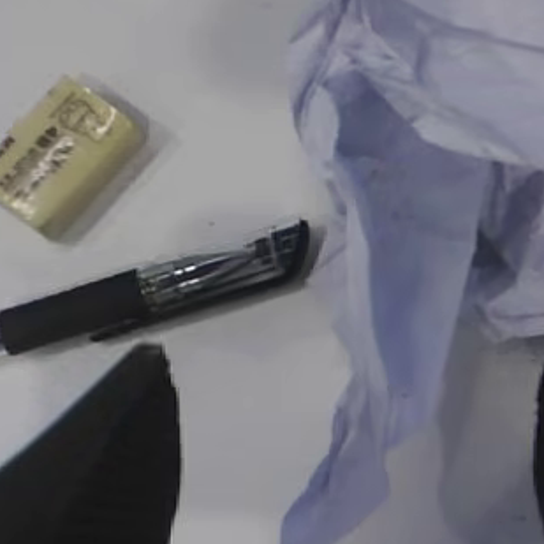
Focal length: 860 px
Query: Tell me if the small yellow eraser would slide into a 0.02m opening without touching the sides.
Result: no
